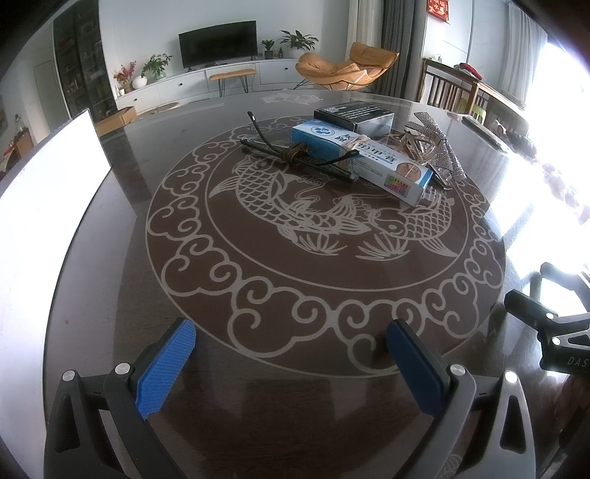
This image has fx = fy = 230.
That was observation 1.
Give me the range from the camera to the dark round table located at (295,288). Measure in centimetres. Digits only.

13.0

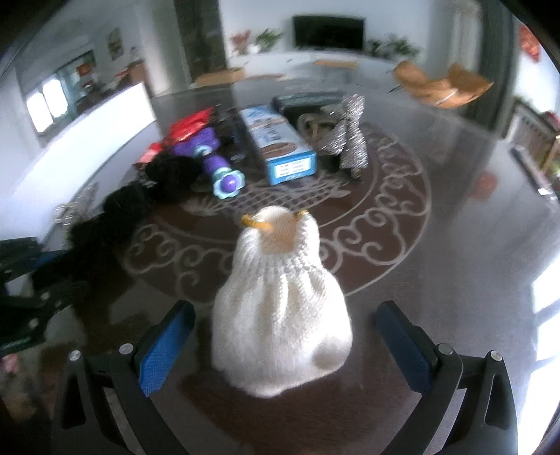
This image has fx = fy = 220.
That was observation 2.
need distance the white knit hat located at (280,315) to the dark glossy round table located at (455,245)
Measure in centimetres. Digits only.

16.8

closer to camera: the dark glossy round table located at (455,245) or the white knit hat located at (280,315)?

white knit hat

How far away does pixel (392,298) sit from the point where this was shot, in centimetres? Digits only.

12.7

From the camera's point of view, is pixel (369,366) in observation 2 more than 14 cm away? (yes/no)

No

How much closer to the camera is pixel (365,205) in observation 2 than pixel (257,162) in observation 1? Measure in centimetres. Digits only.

3.3

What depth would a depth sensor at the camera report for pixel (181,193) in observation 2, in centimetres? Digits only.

19.1

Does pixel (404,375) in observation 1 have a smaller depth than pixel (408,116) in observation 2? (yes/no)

Yes

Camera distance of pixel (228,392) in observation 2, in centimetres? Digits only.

9.9

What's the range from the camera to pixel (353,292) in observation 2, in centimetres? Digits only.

13.2

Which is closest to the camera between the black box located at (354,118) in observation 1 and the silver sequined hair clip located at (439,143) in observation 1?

silver sequined hair clip

